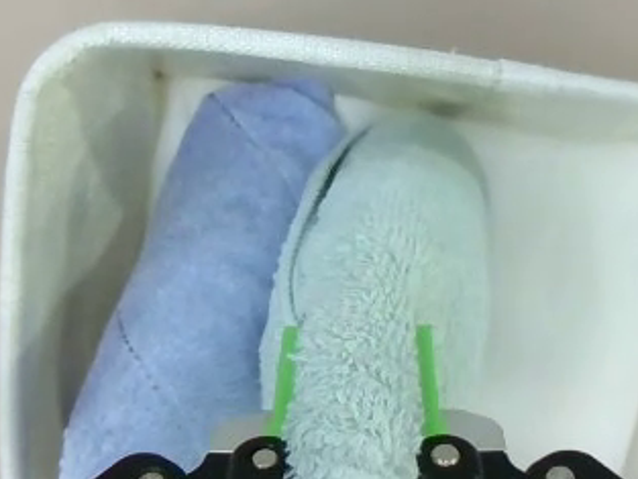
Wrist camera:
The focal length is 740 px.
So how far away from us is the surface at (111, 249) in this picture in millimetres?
approximately 303 mm
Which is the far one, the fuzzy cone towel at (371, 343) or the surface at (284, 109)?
the surface at (284, 109)
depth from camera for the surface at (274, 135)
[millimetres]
approximately 291 mm
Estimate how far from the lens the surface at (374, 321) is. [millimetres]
approximately 137 mm
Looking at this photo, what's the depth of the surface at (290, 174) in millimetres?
approximately 282 mm
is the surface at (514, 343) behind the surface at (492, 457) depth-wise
yes
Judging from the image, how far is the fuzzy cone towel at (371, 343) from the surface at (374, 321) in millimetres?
approximately 7 mm
